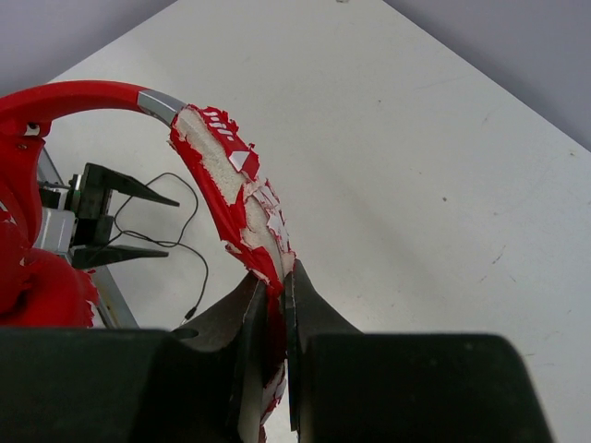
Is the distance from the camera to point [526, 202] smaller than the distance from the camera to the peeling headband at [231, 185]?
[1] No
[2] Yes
1
